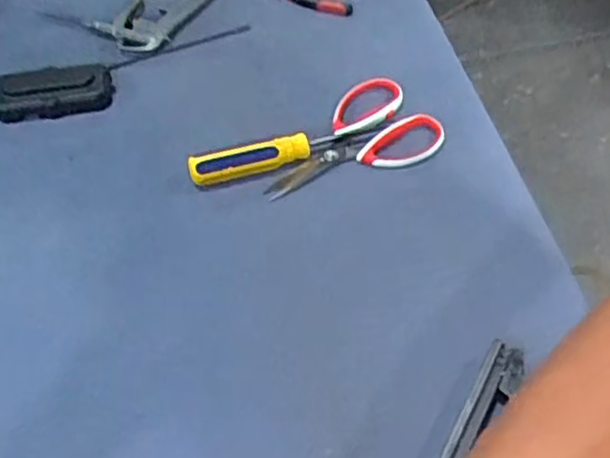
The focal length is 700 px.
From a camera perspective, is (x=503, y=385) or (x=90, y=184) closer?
(x=503, y=385)

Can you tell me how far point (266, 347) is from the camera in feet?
1.978

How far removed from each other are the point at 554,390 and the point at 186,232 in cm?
43.7

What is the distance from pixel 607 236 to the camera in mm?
1489

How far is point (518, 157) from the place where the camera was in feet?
5.210

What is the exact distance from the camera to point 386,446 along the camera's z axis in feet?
1.777

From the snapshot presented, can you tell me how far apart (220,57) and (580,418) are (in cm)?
62.1

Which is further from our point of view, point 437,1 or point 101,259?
point 437,1

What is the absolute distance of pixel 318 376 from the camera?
582 mm

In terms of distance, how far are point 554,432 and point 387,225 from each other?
413mm

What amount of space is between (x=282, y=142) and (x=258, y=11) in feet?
0.706

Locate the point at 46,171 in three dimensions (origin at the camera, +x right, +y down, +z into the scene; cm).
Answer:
(-23.3, -5.2, 66.7)

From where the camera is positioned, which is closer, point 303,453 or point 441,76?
point 303,453

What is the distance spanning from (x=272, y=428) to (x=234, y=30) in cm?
43.5

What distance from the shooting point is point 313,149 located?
68.9 cm

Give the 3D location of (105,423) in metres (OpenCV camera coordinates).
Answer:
(-0.154, 0.152, 0.565)

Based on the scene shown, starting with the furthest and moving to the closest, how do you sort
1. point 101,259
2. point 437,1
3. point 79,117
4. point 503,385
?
point 437,1
point 79,117
point 101,259
point 503,385

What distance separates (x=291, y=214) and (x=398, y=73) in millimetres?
215

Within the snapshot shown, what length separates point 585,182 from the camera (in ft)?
5.078

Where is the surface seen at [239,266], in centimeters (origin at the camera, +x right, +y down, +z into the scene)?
(-5.8, 3.4, 64.1)

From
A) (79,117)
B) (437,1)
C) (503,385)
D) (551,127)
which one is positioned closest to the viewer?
(503,385)

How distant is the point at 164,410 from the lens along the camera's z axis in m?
0.574

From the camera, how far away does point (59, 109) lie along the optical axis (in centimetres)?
71.7
